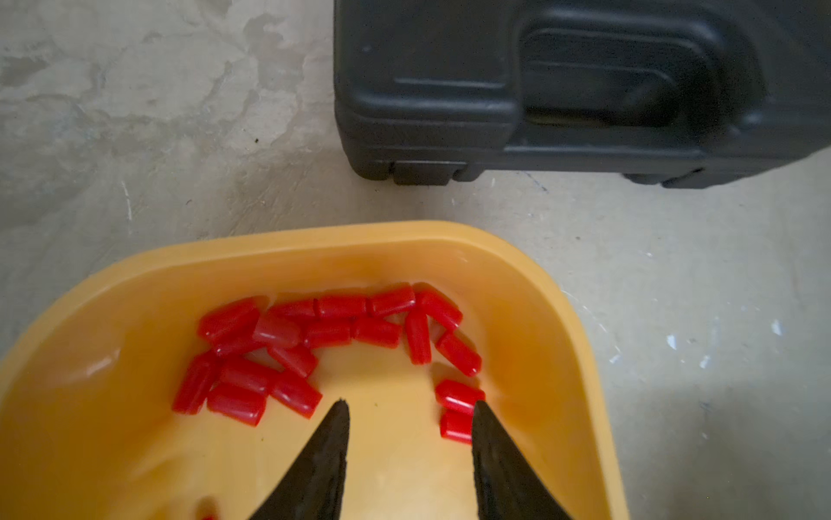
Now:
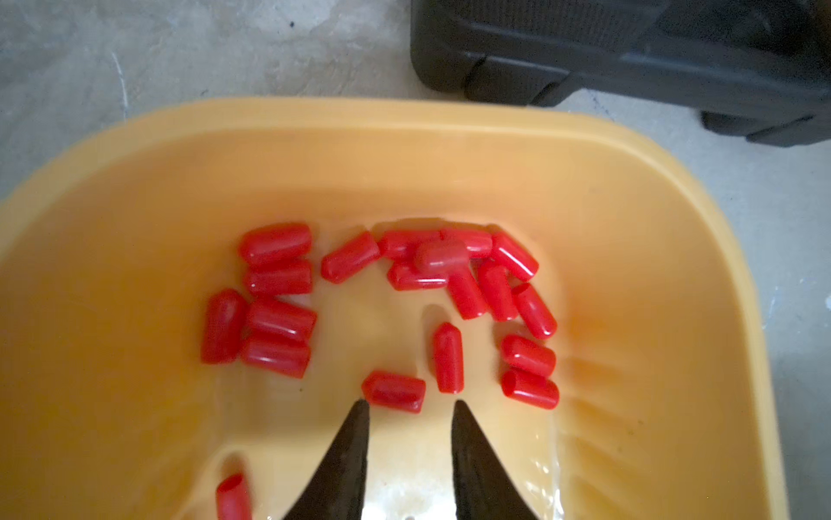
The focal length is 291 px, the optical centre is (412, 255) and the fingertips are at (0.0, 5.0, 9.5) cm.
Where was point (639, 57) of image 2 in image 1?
[518, 147]
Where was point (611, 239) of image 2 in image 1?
[500, 299]
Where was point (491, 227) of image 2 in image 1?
[419, 285]
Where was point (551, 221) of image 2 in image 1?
[458, 283]
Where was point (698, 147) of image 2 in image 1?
[621, 195]
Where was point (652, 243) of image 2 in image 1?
[523, 307]
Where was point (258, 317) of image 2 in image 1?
[221, 377]
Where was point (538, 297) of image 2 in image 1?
[463, 342]
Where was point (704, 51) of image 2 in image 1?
[577, 136]
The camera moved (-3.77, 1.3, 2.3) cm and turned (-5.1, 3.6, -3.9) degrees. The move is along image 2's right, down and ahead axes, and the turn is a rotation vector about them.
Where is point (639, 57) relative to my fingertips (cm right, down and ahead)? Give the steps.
Match in image 1: (518, 147)
Lens distortion: small
With the camera's turn undone = (518, 147) rotated by (5.1, -3.6, 3.9) degrees = (509, 126)
Parallax in x = 509 - 639 = -130 px
Pixels from centre = 509 - 412 = 97 px
Depth = (focal length × move right - pixels from centre × move ahead) / parallax = (291 × (-3.77) - 97 × 2.3) / (-130) = (-1097.07 - 223.1) / (-130) = -1320.17 / (-130) = 10.2 cm
Right of the camera ≈ 7.9 cm
Down from the camera ≈ -6.5 cm
From the fingertips = (right, down, depth) - fingertips = (7.9, -6.5, 10.2) - (0.0, 5.0, 9.5) = (7.9, -11.5, 0.7) cm
Would the fingertips close on that exact spot? no
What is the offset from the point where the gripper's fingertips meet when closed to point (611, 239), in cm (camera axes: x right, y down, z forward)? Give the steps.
Match in image 1: (500, 299)
Lens distortion: small
With the camera's turn undone = (500, 299) rotated by (5.1, -3.6, 3.9) degrees = (477, 277)
Parallax in x = 477 - 611 = -134 px
Pixels from centre = 477 - 412 = 65 px
Depth = (focal length × move right - pixels from centre × move ahead) / parallax = (291 × (-3.77) - 65 × 2.3) / (-134) = (-1097.07 - 149.5) / (-134) = -1246.57 / (-134) = 9.3 cm
Right of the camera = (x - centre x) × depth / focal length = (611 - 412) × 9.3 / 291 = 6.4 cm
Down from the camera = (y - centre y) × depth / focal length = (239 - 255) × 9.3 / 291 = -0.5 cm
From the fingertips = (right, down, depth) - fingertips = (6.4, -0.5, 9.3) - (0.0, 5.0, 9.5) = (6.4, -5.5, -0.2) cm
Would the fingertips close on that exact spot? no
